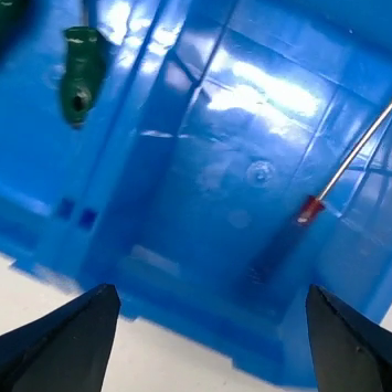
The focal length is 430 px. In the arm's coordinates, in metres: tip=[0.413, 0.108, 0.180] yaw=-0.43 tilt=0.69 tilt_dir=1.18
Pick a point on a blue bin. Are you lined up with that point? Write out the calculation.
Blue bin: at (208, 318)
Going straight down, the gripper lands at: (228, 226)
Error right in the image ≈ -0.010 m
Error up in the image ≈ -0.056 m
Image right, in the arm's axes = (cos(yaw), sin(yaw)) = (cos(-0.43), sin(-0.43)) = (0.909, -0.417)
Image up, in the arm's axes = (-sin(yaw), cos(yaw)) = (0.417, 0.909)
Move = error right × image right + error up × image up = -0.010 × (0.909, -0.417) + (-0.056) × (0.417, 0.909) = (-0.032, -0.047) m
Target = tip + move = (0.413, 0.108) + (-0.032, -0.047) = (0.381, 0.061) m
Length of the move = √((-0.032)² + (-0.047)²) = 0.057 m
Lined up (within 0.02 m)? 0.057 ≥ 0.02, so no
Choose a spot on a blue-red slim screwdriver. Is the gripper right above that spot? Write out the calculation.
Blue-red slim screwdriver: at (318, 201)
Going straight down, the gripper lands at: (228, 226)
Error right in the image ≈ 0.062 m
Error up in the image ≈ 0.018 m
Image right, in the arm's axes = (cos(yaw), sin(yaw)) = (cos(-0.43), sin(-0.43)) = (0.909, -0.417)
Image up, in the arm's axes = (-sin(yaw), cos(yaw)) = (0.417, 0.909)
Move = error right × image right + error up × image up = 0.062 × (0.909, -0.417) + 0.018 × (0.417, 0.909) = (0.064, -0.009) m
Target = tip + move = (0.413, 0.108) + (0.064, -0.009) = (0.477, 0.099) m
Length of the move = √(0.064² + (-0.009)²) = 0.065 m
Lined up (within 0.02 m)? 0.065 ≥ 0.02, so no
